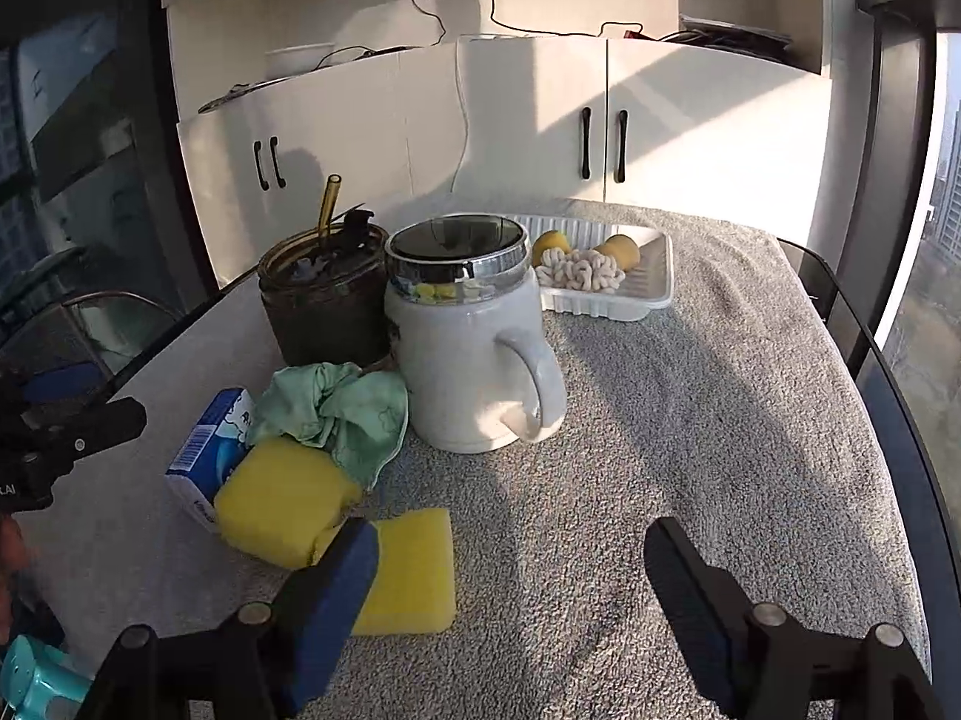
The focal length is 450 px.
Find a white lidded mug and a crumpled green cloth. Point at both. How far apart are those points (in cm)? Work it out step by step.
White lidded mug: pixel (467, 351), depth ≈ 22.2 cm
Crumpled green cloth: pixel (337, 406), depth ≈ 22.2 cm
Offset across the image ≈ 7.3 cm
Depth offset = 22.2 - 22.2 = 0.0 cm
Distance = √(offset across the image² + depth offset²) = √(7.3² + 0.0²) = 7.3 cm
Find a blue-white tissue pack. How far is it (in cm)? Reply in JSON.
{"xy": [208, 443], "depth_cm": 20.6}
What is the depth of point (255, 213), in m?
0.97
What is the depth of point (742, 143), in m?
0.59
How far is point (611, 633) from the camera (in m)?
0.18
